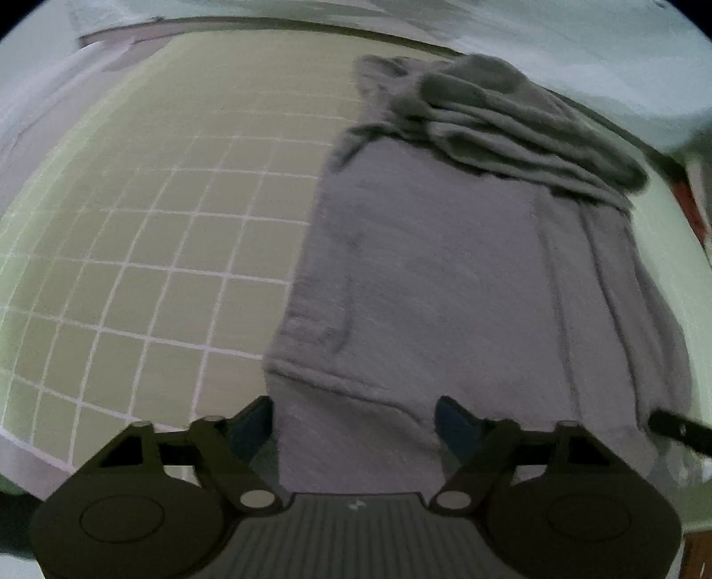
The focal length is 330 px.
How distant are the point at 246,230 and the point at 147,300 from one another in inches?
2.77

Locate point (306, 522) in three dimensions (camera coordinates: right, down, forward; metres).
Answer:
(-0.009, 0.039, 0.050)

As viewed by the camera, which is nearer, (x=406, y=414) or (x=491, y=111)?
(x=406, y=414)

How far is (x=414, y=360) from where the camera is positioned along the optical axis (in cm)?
16.4

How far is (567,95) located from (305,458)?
71.0 cm

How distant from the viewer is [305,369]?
5.89 inches

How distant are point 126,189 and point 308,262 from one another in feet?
0.494

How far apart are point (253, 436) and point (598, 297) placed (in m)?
0.250

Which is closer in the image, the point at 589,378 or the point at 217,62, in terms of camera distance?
the point at 589,378

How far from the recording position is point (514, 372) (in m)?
0.170

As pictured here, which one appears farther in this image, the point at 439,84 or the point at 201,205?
the point at 439,84

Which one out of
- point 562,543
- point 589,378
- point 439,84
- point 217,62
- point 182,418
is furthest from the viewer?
point 217,62

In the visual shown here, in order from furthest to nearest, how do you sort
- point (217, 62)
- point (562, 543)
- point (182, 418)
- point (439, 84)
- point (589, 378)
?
point (217, 62)
point (439, 84)
point (589, 378)
point (182, 418)
point (562, 543)

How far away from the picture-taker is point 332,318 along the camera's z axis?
0.165 metres

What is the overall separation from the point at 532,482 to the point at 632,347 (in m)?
0.216

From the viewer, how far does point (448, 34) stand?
16.41 inches

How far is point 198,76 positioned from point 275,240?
27.9 cm

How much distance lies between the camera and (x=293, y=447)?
0.445 ft

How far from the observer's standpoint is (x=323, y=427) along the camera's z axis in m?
0.141

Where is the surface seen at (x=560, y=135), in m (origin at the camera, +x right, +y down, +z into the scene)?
(0.208, -0.175, 0.264)

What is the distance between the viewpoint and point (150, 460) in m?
0.063

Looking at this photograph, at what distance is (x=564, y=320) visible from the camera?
192 millimetres

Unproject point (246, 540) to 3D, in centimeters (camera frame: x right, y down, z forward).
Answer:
(-1.9, 4.0, 4.4)
